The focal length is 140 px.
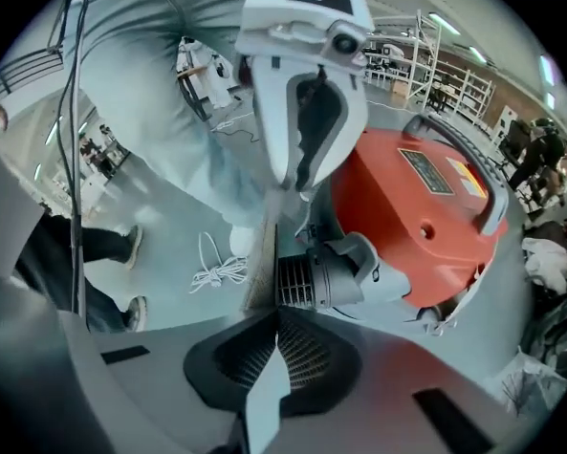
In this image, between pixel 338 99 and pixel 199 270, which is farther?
pixel 199 270

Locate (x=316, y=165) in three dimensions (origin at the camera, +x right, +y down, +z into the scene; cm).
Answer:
(2.8, -5.2, 11.5)

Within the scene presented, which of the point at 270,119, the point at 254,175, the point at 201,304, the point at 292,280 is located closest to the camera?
the point at 270,119

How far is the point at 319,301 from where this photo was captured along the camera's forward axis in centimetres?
13.0

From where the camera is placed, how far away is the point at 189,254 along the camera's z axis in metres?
0.622

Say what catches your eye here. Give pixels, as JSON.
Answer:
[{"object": "coiled white cord", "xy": [215, 268]}, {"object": "bag", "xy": [262, 253]}]

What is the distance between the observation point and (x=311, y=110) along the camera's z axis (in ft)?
0.404

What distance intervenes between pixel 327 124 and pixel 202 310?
722 millimetres

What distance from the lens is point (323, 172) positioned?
4.63 inches

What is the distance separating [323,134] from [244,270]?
53.4 centimetres

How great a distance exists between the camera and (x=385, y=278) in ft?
0.398

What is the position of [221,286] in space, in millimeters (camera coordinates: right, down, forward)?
(-254, 244, 537)

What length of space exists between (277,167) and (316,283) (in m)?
0.109

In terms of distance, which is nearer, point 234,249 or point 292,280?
point 292,280

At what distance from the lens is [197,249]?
62.3cm

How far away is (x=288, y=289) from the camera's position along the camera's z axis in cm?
13.4

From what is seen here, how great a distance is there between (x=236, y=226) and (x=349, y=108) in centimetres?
57.0

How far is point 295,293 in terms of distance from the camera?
133 mm
